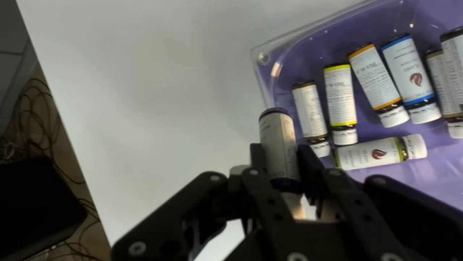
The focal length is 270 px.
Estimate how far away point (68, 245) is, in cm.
179.9
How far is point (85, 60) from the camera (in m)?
0.414
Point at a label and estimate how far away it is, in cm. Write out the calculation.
Position in the image: (378, 86)
Edges: (359, 49), (388, 105)
Size in pixels = √((388 - 359)² + (105 - 49)²) = 63 px
Real size ≈ 5.6 cm
Distance from the camera = focal length × real size / size in pixels = 270 × 5.6 / 63 = 24.0 cm
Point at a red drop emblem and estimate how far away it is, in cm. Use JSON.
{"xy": [378, 153], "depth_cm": 24.6}
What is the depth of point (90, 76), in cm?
41.4
